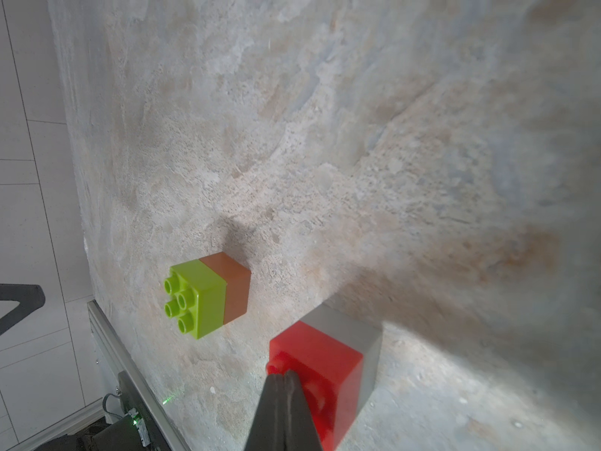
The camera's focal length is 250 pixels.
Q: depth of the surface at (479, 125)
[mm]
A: About 81 mm from the camera.
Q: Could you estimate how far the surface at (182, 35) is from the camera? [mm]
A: That's 162 mm.
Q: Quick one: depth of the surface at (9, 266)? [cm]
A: The camera is 43.2 cm from the surface at (9, 266).
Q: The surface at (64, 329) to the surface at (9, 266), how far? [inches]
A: Straight line: 6.9 in.
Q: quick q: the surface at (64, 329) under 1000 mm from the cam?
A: Yes.
